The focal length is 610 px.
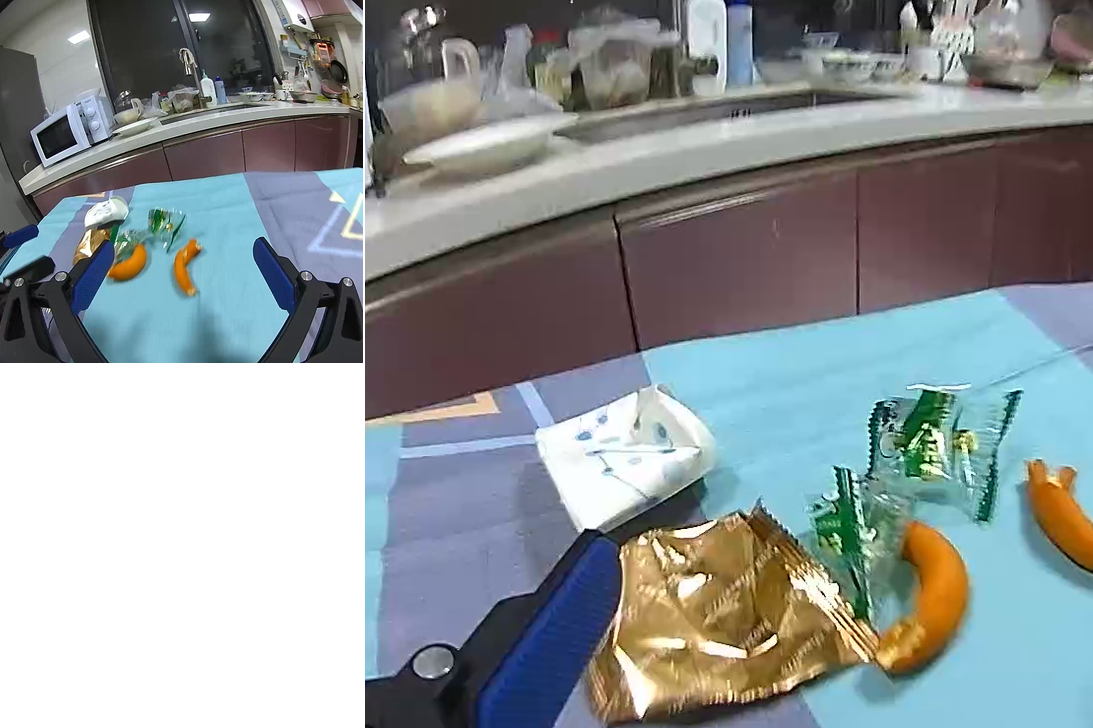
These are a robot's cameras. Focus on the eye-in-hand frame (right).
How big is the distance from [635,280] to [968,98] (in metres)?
0.765

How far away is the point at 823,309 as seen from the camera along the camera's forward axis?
2.563ft

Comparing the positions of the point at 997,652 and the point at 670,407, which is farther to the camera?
the point at 670,407

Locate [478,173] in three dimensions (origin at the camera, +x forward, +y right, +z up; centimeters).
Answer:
(60.7, -28.0, 20.0)

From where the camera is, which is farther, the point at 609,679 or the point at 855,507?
the point at 855,507

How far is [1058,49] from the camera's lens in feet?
5.598

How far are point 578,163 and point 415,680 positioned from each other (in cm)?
60.1

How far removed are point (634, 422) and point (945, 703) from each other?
0.176 m

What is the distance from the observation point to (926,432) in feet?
0.819

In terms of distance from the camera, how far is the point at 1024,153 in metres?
0.972

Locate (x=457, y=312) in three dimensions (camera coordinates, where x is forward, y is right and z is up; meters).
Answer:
(0.537, -0.258, 0.047)

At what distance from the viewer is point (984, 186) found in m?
0.920

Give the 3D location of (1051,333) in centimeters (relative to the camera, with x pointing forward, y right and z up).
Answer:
(38.1, 22.0, 2.2)

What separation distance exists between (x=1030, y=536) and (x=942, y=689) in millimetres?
89

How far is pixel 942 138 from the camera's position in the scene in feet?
2.788

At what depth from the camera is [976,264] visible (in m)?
0.973

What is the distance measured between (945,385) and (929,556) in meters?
0.158

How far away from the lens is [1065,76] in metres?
1.680

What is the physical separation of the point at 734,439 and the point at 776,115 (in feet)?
1.892

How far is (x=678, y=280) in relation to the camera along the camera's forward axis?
2.131 feet

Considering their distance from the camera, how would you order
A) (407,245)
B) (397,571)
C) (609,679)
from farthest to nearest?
(407,245) → (397,571) → (609,679)

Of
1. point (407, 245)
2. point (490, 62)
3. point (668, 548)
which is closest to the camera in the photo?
point (668, 548)

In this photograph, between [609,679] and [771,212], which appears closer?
[609,679]
